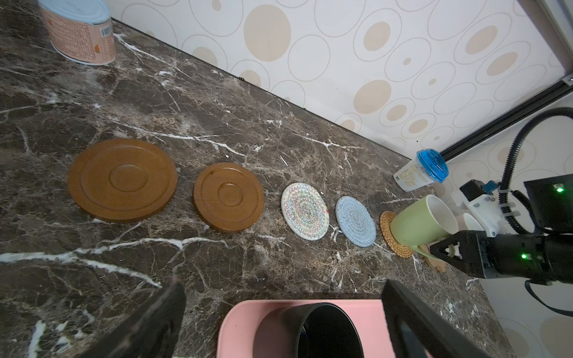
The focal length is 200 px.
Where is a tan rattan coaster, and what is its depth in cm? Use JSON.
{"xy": [391, 241], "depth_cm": 45.4}
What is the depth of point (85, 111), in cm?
27.3
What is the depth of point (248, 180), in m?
0.34
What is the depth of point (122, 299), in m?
0.20
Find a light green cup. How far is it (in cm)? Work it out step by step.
Position in the image: (415, 223)
Edge pixels: (410, 247), (441, 200)
Apparent size = sqrt((441 - 410)^2 + (247 - 200)^2) = 56 px
Physical size ≈ 11.5 cm
Distance from the camera = focal length * physical size / apparent size = 200 * 11.5 / 56 = 41.1 cm
